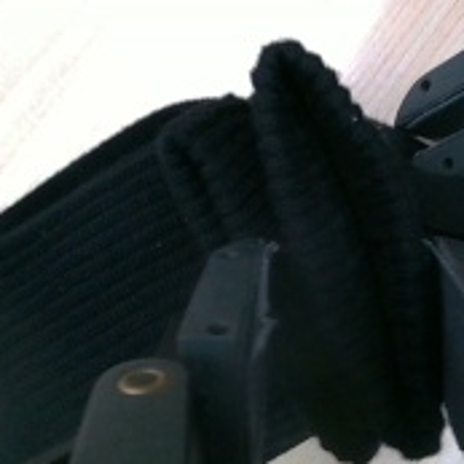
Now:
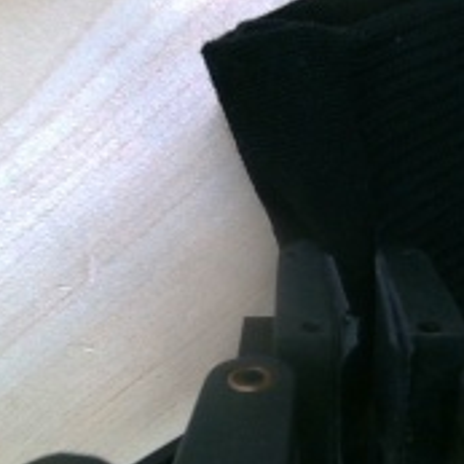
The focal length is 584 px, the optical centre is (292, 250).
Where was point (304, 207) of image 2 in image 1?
moved
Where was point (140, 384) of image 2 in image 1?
out of view
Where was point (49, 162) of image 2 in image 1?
out of view
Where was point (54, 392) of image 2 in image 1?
out of view
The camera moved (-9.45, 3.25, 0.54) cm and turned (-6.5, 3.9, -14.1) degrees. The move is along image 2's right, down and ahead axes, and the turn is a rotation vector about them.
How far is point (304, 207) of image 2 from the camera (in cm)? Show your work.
In image 1: it moved, so can't triangulate
Depth ≈ 9.7 cm
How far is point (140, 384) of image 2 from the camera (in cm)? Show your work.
In image 1: out of view, so can't triangulate
Depth ≈ 13.8 cm
